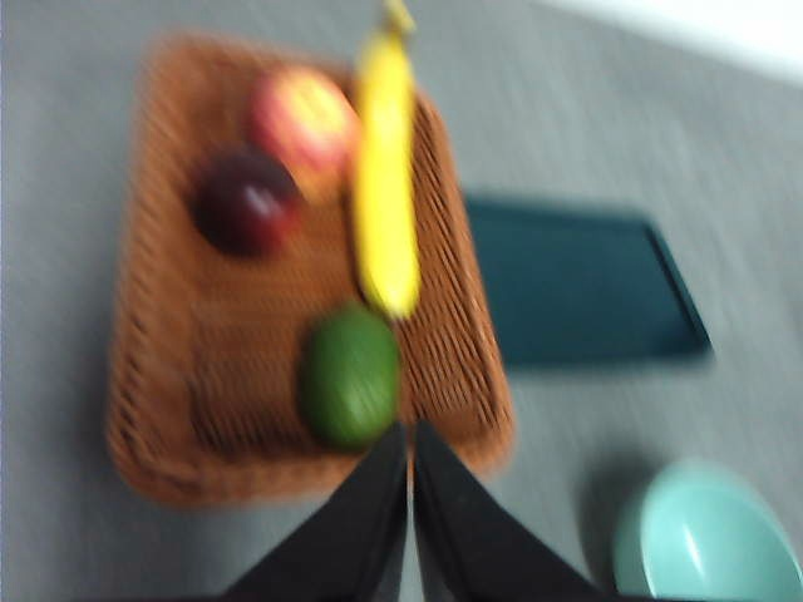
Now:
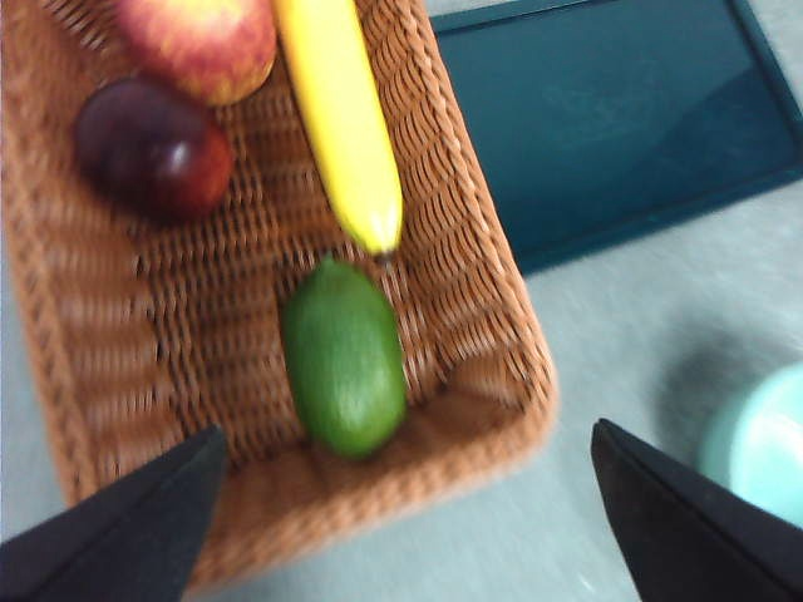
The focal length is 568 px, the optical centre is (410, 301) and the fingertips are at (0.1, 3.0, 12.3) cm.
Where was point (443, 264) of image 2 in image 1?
[437, 336]
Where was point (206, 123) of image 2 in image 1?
[291, 190]
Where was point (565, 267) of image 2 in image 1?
[525, 389]
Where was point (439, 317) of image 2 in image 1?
[424, 377]
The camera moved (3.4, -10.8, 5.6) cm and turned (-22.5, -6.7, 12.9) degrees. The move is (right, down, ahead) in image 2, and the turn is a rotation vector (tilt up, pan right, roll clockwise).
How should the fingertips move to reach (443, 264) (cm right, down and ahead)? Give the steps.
In image 1: (437, 336)
Lens distortion: small
Corrected for the turn = (437, 336) rotated by (22.5, 6.7, -12.9) degrees = (489, 91)
Disparity in y = 91 − 264 = -173 px
Pixels from centre = 91 − 301 = -210 px
Depth = (focal length × move down − pixels from centre × move ahead) ÷ disparity = (568 × (-10.8) − (-210) × 5.6) ÷ (-173) = (-6134.4 − (-1176)) ÷ (-173) = -4958.4 ÷ (-173) = 28.7 cm
Right of the camera = (x − centre x) × depth ÷ focal length = (443 − 410) × 28.7 ÷ 568 = 1.7 cm
Down from the camera = (y − centre y) × depth ÷ focal length = (264 − 301) × 28.7 ÷ 568 = -1.9 cm
Offset = (right, down, depth) − fingertips = (1.7, -1.9, 28.7) − (0.1, 3.0, 12.3) = (1.6, -4.9, 16.4) cm
If I closed now, would that point be between the fingertips? no
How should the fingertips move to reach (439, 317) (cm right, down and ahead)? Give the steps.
In image 1: (424, 377)
Lens distortion: small
Corrected for the turn = (424, 377) rotated by (22.5, 6.7, -12.9) degrees = (484, 138)
Disparity in y = 138 − 317 = -179 px
Pixels from centre = 138 − 301 = -163 px
Depth = (focal length × move down − pixels from centre × move ahead) ÷ disparity = (568 × (-10.8) − (-163) × 5.6) ÷ (-179) = (-6134.4 − (-912.8)) ÷ (-179) = -5221.6 ÷ (-179) = 29.2 cm
Right of the camera = (x − centre x) × depth ÷ focal length = (439 − 410) × 29.2 ÷ 568 = 1.5 cm
Down from the camera = (y − centre y) × depth ÷ focal length = (317 − 301) × 29.2 ÷ 568 = 0.8 cm
Offset = (right, down, depth) − fingertips = (1.5, 0.8, 29.2) − (0.1, 3.0, 12.3) = (1.4, -2.2, 16.9) cm
If I closed now, would that point be between the fingertips? no
